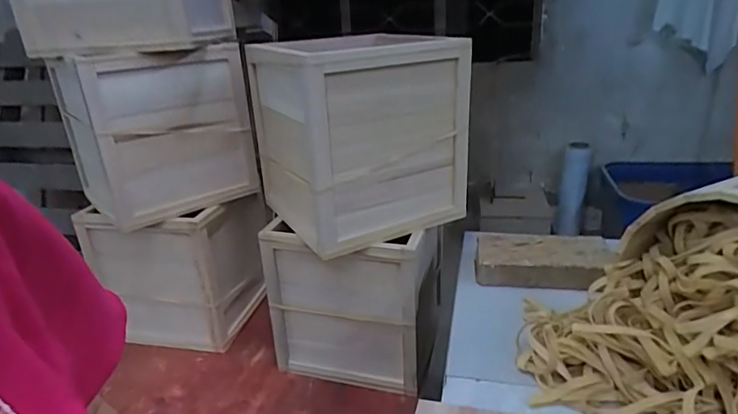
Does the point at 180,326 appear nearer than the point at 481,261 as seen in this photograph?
No

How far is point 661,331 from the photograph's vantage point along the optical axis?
0.540 metres

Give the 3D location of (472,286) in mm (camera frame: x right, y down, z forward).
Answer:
(169, 129, 778)

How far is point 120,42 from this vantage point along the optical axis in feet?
2.558

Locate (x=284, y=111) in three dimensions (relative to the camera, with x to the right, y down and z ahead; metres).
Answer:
(-0.135, -0.153, 0.763)

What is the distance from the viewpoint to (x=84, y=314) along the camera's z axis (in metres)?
0.286

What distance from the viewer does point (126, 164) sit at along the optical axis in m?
0.836

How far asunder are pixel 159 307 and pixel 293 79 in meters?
0.609

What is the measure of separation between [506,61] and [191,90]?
175.0 cm

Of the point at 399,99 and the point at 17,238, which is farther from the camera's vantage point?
the point at 399,99

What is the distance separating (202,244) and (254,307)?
18.9 centimetres

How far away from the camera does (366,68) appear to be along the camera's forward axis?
682 millimetres

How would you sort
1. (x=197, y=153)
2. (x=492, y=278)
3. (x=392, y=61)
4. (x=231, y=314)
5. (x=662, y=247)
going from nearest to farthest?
1. (x=662, y=247)
2. (x=392, y=61)
3. (x=492, y=278)
4. (x=197, y=153)
5. (x=231, y=314)

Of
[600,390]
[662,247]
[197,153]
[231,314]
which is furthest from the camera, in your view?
[231,314]

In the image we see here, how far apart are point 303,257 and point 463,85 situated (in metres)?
0.395

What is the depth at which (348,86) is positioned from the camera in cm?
69.2

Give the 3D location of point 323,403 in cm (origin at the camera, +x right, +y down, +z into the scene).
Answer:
(-8.3, 35.8, 86.9)

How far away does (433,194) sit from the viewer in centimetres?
83.0

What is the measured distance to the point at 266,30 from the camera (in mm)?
2095

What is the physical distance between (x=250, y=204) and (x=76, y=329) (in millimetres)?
788

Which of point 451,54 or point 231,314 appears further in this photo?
point 231,314

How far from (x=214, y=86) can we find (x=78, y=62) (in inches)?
8.63

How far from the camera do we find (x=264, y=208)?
1088mm
